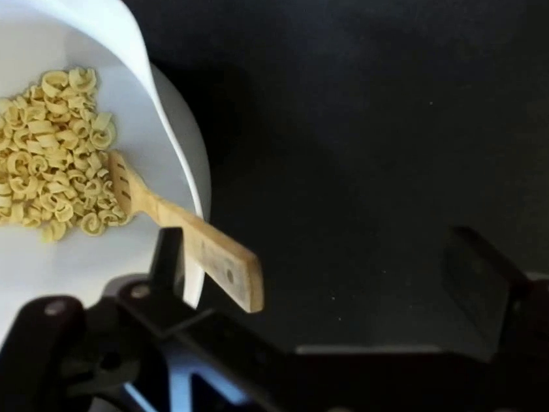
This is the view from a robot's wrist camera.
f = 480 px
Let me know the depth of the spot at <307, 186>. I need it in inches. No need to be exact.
17 in
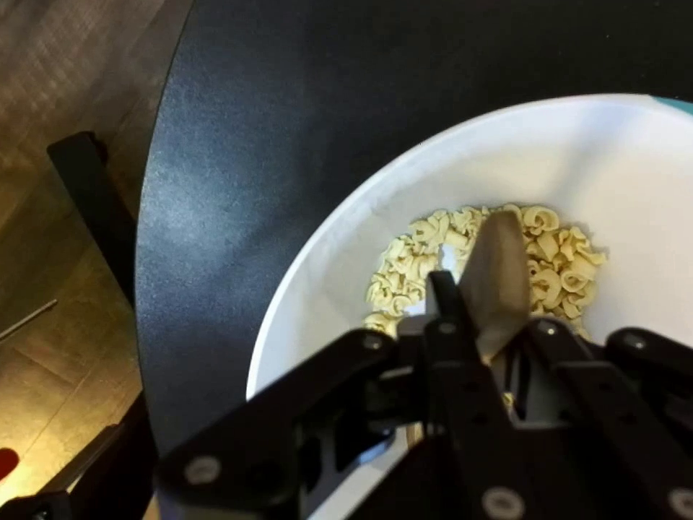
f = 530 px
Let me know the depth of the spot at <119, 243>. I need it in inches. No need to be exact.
43 in
